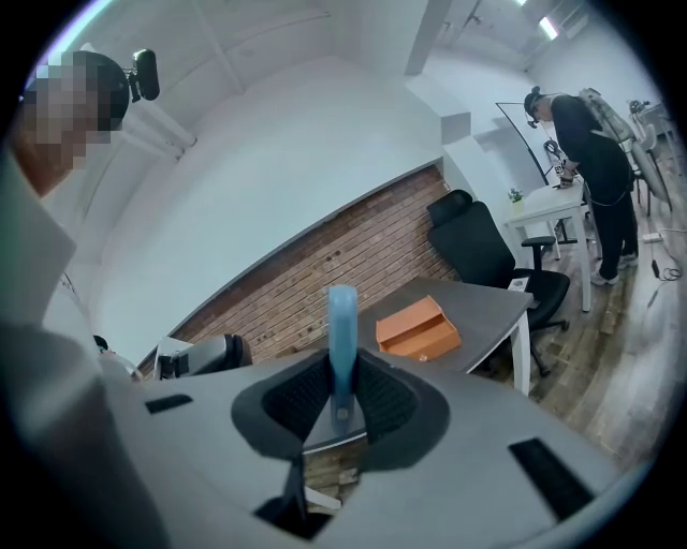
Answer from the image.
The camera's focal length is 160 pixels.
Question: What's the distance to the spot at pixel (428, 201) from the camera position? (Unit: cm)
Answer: The spot at pixel (428, 201) sits about 107.7cm away.

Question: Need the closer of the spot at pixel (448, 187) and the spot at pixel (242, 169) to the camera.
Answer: The spot at pixel (242, 169) is closest.

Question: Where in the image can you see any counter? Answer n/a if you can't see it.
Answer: (484, 312)

